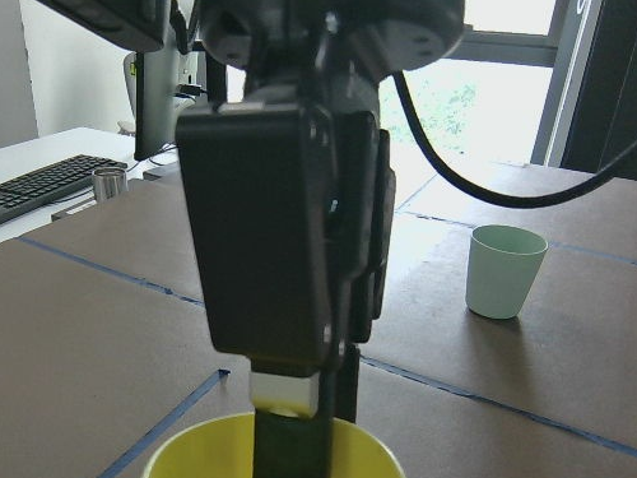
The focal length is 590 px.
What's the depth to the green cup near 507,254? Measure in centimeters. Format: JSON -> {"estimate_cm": 59.0}
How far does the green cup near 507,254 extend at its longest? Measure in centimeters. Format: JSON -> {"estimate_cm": 9.8}
